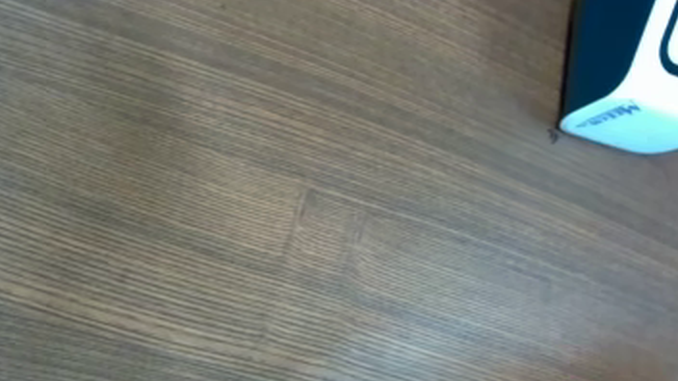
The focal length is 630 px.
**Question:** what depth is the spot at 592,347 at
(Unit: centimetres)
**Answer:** approximately 41.0 cm

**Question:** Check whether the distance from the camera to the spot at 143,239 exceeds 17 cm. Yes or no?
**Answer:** yes

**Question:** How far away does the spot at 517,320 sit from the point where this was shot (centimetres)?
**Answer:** approximately 38.7 cm

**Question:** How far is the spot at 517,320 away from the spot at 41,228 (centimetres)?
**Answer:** approximately 27.2 cm

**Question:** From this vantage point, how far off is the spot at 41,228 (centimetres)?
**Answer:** approximately 27.1 cm

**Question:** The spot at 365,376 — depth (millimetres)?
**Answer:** approximately 339 mm

